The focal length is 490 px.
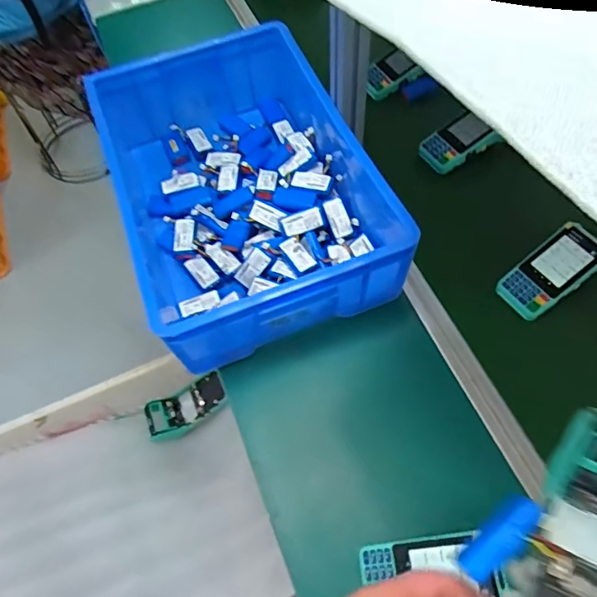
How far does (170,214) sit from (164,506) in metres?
0.53

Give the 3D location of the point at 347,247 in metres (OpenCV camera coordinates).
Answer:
(0.075, -0.079, 0.754)

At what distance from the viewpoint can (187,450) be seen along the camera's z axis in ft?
3.14

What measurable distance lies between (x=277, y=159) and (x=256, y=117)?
0.20m

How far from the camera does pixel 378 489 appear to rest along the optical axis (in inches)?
24.85

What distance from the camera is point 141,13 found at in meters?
1.30

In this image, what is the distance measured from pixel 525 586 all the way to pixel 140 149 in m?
0.92

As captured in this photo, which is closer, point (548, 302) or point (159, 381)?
point (548, 302)

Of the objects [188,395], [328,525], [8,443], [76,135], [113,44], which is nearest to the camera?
[328,525]

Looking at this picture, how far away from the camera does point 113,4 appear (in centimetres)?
129.0

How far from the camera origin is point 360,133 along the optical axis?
2.520ft

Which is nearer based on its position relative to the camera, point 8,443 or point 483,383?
point 483,383

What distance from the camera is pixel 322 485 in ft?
2.08

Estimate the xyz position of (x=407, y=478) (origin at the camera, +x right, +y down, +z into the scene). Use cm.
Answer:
(14.0, 23.1, 63.3)

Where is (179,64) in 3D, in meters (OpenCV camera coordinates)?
(-0.205, -0.404, 0.849)

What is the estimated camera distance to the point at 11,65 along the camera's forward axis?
1.57 m

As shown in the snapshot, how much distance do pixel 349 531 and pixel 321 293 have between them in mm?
298

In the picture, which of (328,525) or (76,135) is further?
(76,135)

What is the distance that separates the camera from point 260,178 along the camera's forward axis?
0.82m

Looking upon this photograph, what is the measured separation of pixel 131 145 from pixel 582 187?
91.8cm

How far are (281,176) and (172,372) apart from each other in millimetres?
443

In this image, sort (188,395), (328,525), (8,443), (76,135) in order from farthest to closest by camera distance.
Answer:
(76,135), (188,395), (8,443), (328,525)

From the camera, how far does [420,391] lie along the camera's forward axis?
26.73 inches
